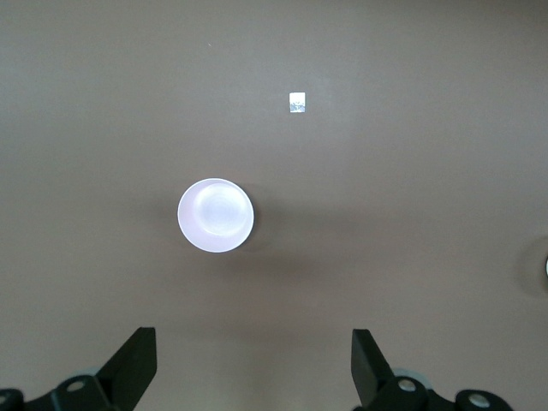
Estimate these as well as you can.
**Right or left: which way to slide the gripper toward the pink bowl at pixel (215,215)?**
left

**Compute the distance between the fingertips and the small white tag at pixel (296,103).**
approximately 17.2 in

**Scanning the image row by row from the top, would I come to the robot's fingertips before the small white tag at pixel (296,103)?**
no

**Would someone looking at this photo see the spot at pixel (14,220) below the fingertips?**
no

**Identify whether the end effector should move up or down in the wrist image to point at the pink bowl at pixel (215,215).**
up

